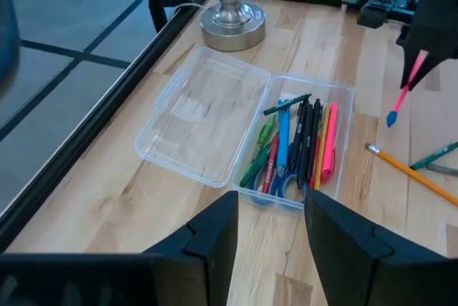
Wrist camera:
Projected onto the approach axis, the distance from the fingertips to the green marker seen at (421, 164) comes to 0.24 m.
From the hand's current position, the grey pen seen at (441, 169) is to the right.
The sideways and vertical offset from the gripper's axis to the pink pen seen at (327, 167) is 0.09 m to the right and 0.08 m down.
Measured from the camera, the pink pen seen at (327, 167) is 0.35 m away.
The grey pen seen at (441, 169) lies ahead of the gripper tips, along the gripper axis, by 0.23 m.
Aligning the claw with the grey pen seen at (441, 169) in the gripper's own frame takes 0.24 m to the right and 0.08 m down.
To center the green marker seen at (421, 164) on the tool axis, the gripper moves 0.22 m to the right and 0.08 m down.
